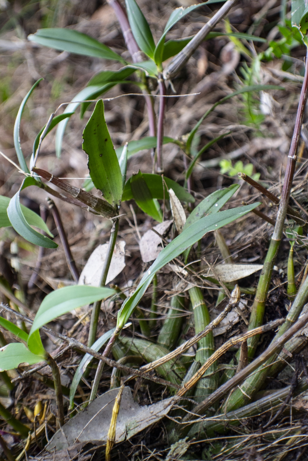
Of the two, the spot at pixel (266, 100) and the spot at pixel (201, 389), the one nearest the camera is the spot at pixel (201, 389).
The z-distance from the camera to the white dried leaf fragment at pixel (99, 262) is 11 inches.
Relative to the camera, the broad green leaf at pixel (177, 250) sits at a depth of 8 inches.
